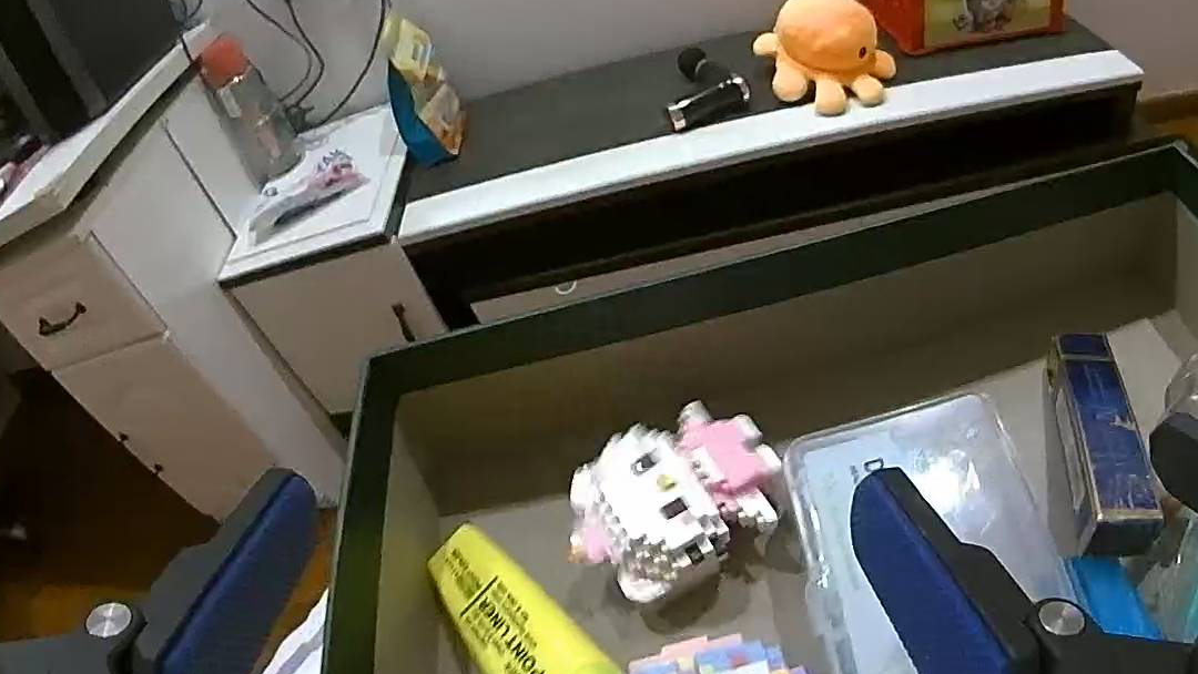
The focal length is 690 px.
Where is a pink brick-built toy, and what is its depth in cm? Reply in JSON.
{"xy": [659, 504], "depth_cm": 16.7}
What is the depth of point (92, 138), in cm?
71.9
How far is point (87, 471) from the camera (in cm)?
136.3
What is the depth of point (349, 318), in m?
0.993
